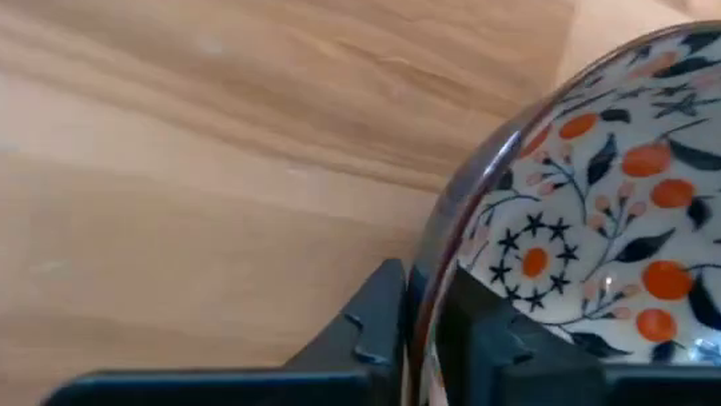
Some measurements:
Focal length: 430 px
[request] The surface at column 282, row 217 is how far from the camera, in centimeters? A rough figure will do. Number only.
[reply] 12
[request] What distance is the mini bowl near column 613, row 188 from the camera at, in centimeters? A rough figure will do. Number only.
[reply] 12
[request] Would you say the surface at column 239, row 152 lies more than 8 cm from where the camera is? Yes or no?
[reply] yes
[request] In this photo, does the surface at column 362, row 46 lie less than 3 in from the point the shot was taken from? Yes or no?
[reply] no
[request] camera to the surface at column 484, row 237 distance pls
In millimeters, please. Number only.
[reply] 119
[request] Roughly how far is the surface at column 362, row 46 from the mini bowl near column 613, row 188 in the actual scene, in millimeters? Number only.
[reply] 82
